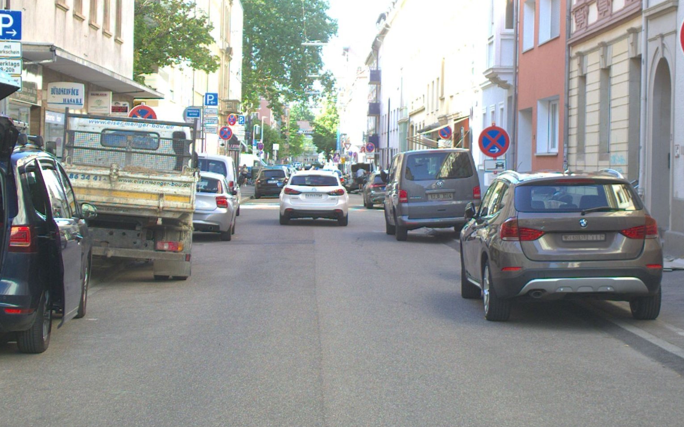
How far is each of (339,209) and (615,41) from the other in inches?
422

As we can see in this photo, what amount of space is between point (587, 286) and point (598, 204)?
0.82 meters

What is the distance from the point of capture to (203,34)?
59305mm

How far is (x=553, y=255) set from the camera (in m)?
15.0

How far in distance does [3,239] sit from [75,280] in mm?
661

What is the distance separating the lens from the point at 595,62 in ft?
109

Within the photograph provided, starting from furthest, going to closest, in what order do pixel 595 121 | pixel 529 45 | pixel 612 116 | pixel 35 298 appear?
pixel 529 45, pixel 595 121, pixel 612 116, pixel 35 298

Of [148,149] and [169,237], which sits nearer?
[169,237]

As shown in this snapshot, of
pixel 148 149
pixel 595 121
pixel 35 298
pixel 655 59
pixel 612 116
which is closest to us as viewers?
pixel 35 298

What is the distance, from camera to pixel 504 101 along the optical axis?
50.0 m

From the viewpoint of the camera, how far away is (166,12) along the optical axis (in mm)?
59599

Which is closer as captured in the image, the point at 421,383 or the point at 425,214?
the point at 421,383

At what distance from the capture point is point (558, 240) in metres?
15.0

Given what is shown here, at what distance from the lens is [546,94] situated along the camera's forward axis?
39.6m

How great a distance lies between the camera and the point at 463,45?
6562 centimetres

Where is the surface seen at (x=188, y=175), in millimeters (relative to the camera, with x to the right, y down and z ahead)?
(-2330, -578, 23108)

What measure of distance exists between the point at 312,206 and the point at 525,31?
867 cm

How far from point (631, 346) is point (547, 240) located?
138 cm

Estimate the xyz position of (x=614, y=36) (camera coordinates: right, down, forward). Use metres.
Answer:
(5.53, -3.57, 30.99)

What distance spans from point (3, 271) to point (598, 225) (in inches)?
235

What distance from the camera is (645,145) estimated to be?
28.3 metres

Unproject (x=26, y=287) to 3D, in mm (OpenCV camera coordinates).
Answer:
(-2438, 569, 11769)

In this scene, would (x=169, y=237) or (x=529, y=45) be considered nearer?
(x=169, y=237)
